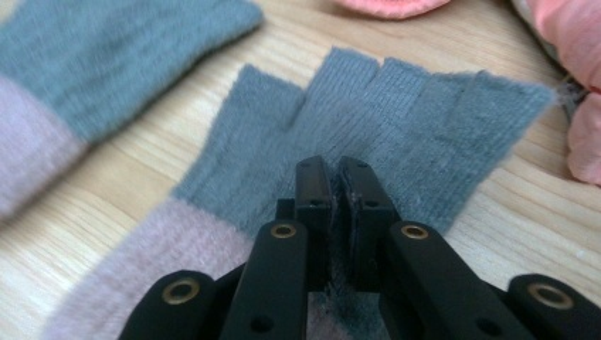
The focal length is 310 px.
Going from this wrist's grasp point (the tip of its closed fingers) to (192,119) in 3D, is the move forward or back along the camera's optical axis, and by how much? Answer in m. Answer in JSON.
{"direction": "forward", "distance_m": 0.024}

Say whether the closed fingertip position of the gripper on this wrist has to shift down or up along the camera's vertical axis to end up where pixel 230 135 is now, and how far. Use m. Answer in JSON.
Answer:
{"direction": "up", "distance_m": 0.020}

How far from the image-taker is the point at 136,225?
115 millimetres

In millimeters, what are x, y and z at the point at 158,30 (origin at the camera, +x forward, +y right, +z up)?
(144, -67, 66)

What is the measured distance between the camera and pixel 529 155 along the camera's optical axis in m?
0.127

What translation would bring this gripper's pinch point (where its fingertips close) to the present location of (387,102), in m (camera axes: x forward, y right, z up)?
(0.001, 0.024, 0.033)

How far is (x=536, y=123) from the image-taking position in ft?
0.435

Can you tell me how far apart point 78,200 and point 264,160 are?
7.9 cm

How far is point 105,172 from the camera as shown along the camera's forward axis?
0.412 ft

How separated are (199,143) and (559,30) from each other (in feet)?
0.525

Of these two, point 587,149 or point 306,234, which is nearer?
point 306,234

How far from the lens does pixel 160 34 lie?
0.143 meters

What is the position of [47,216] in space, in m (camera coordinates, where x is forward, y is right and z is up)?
(0.118, -0.098, -0.018)

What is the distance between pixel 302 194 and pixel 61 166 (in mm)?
103

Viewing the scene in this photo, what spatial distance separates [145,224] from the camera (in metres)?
0.114

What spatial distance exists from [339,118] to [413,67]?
41 mm

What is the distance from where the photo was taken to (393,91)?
0.116 meters

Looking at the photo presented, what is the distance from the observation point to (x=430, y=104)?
0.361 ft

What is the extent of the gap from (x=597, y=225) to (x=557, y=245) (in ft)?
0.060

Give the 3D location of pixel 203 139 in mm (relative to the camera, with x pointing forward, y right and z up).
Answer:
(131, -41, 13)

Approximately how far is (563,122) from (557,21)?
4.3 cm

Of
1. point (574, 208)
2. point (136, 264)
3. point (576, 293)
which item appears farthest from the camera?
point (574, 208)

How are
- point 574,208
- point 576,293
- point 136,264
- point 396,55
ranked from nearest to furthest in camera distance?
point 576,293
point 136,264
point 574,208
point 396,55

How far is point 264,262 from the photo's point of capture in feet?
0.194

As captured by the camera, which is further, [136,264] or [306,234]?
[136,264]

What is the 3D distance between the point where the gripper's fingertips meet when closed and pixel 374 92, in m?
0.043
